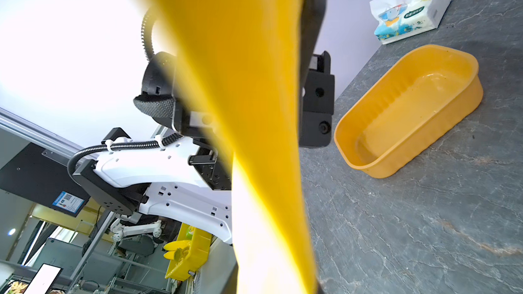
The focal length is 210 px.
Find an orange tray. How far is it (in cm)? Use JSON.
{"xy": [429, 90], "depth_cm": 42.3}
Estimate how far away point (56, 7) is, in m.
0.511
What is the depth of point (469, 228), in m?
0.279
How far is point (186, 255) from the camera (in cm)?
81.4
